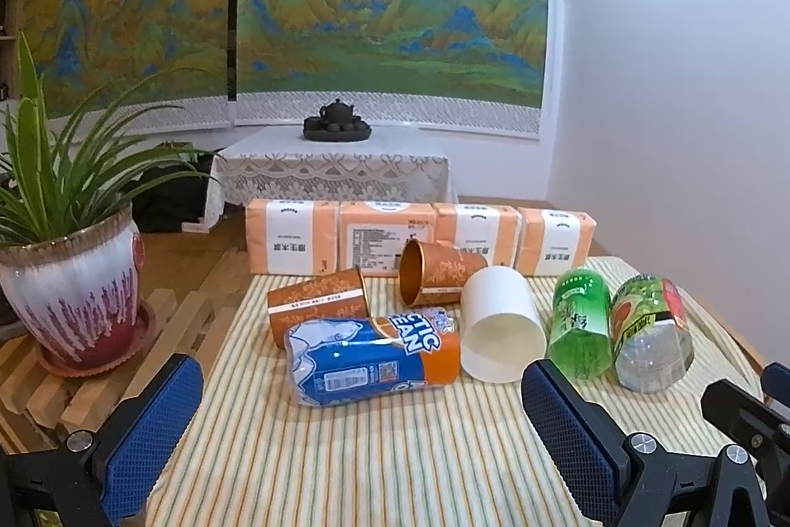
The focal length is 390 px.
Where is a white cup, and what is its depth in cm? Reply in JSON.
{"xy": [501, 329], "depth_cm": 29.1}
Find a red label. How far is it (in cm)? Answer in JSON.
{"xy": [651, 340], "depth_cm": 26.3}
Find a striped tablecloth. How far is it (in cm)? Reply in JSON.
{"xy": [361, 476], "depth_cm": 22.7}
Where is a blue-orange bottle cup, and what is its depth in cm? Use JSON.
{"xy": [370, 359], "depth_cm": 26.5}
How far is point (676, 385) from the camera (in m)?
0.279
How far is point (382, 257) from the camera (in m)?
0.469
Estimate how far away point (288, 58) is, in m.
1.639
